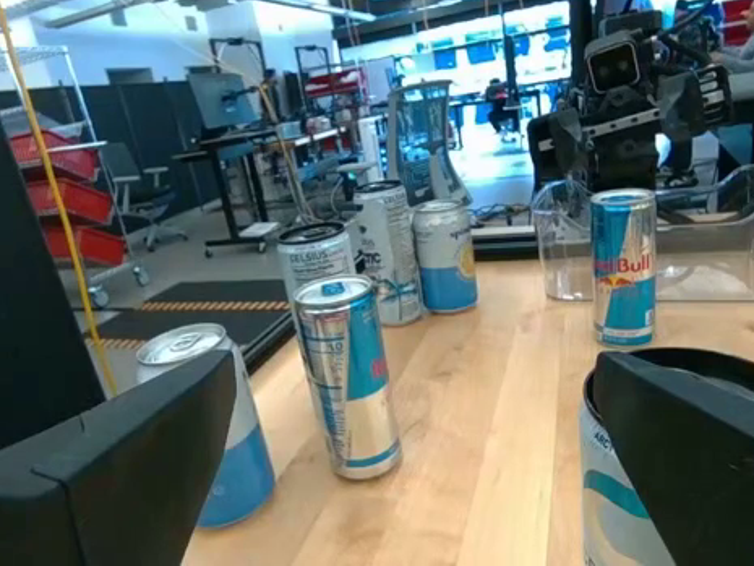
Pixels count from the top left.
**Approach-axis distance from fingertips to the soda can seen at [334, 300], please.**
20.7 centimeters

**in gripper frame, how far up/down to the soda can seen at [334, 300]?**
7.0 centimeters down

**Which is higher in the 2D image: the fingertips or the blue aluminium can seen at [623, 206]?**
The blue aluminium can seen at [623, 206]

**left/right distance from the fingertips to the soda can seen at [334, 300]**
3.9 centimeters to the left

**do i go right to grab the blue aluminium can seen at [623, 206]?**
Yep

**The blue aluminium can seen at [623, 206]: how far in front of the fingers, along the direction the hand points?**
34.5 centimeters

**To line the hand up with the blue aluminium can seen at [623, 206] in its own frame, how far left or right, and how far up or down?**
19.6 centimeters to the right, then 3.9 centimeters down

